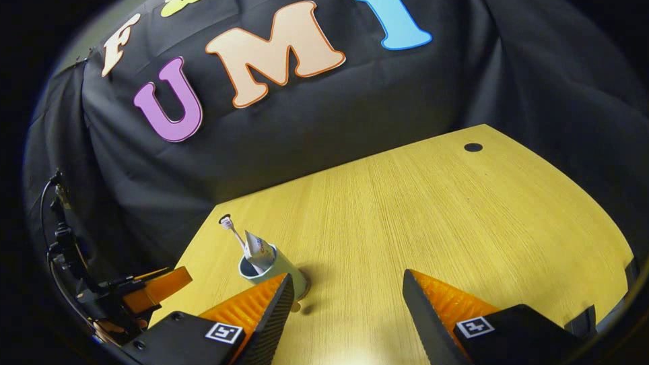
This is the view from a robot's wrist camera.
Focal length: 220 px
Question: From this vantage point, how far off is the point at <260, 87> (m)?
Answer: 0.548 m.

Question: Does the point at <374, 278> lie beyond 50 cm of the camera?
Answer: Nope.

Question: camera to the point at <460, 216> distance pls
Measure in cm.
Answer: 31.3 cm.

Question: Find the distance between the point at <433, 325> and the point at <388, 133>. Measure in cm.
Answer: 63.4 cm.

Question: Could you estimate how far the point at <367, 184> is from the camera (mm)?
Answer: 525 mm.

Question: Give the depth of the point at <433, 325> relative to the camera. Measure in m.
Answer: 0.069 m.

